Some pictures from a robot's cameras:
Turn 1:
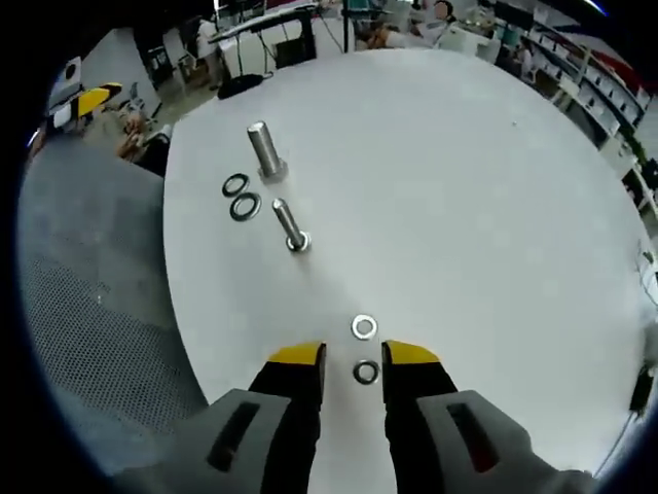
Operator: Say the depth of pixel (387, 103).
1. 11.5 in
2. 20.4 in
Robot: 1
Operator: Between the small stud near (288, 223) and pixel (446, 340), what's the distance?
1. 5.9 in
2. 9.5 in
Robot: 1
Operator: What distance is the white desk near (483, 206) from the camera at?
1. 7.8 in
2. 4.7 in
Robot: 1
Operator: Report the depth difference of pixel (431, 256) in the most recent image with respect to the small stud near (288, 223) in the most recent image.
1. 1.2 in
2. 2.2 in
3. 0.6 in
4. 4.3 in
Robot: 1
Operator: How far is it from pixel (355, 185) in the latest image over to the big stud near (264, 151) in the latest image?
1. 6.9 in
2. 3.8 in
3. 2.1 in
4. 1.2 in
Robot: 2
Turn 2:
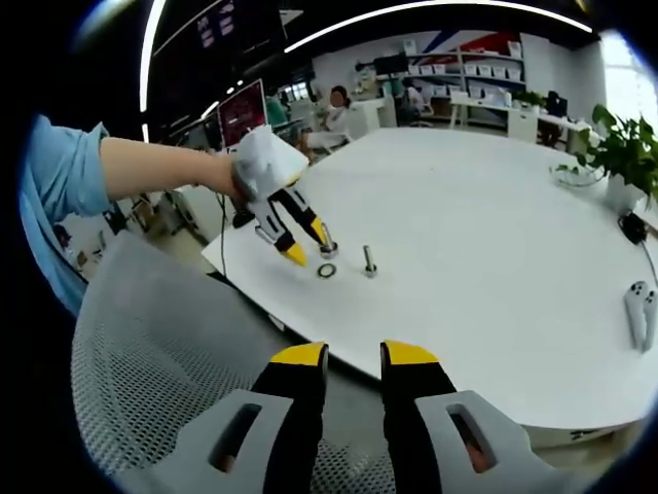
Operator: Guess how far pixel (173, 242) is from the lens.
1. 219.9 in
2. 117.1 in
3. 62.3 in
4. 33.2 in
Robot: 2
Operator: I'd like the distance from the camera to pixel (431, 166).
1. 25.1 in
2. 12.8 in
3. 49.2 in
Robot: 1
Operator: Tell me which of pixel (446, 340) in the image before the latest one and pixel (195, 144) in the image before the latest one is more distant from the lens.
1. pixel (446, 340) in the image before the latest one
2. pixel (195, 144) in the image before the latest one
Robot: 2
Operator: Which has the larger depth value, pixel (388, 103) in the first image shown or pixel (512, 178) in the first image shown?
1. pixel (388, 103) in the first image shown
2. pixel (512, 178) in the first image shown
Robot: 1
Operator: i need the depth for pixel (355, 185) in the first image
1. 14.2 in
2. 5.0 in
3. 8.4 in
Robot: 3
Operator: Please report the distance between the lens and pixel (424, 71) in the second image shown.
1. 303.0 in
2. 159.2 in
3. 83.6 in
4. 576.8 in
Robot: 2
